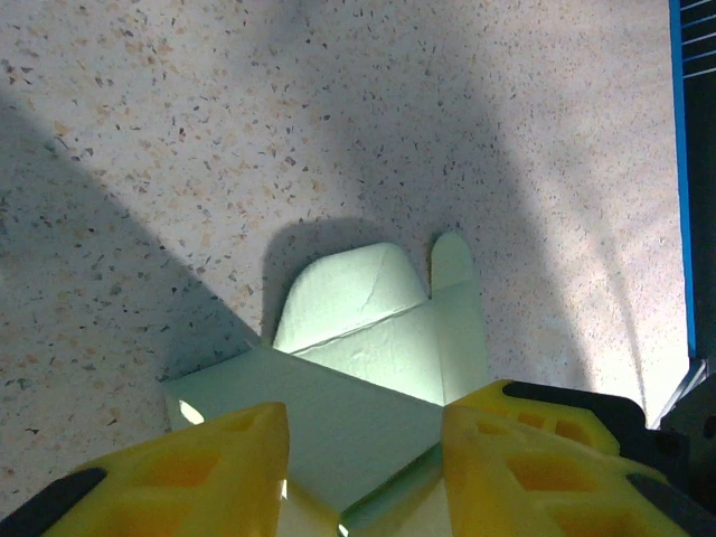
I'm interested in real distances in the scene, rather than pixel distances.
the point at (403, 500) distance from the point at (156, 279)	11.2 cm
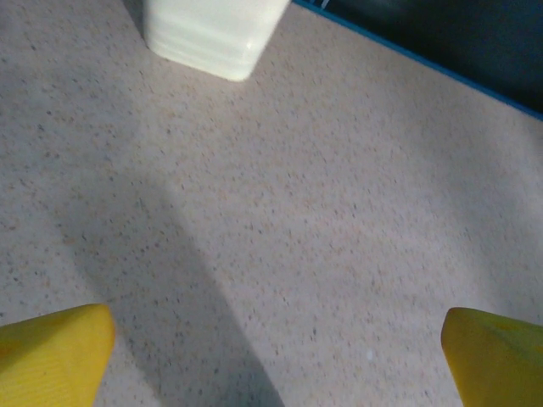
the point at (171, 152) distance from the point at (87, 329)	24.6 cm
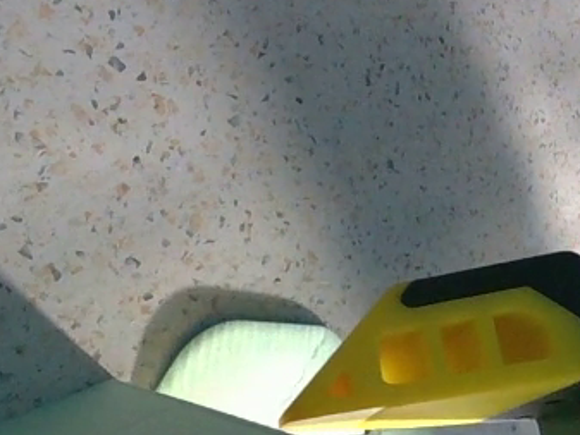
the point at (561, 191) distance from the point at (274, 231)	18.6 cm
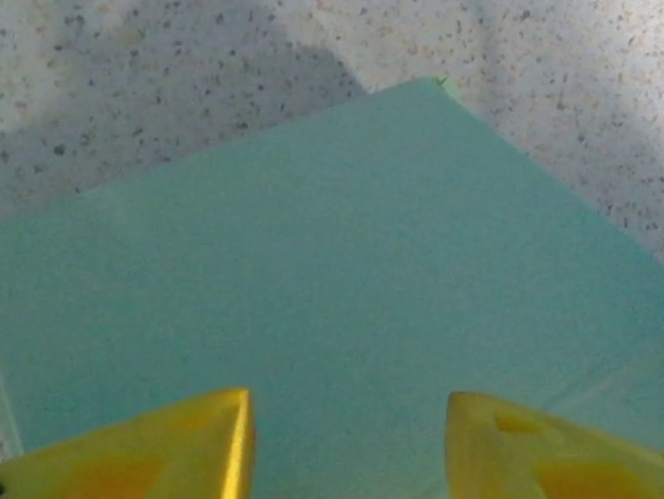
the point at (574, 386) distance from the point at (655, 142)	20.2 cm
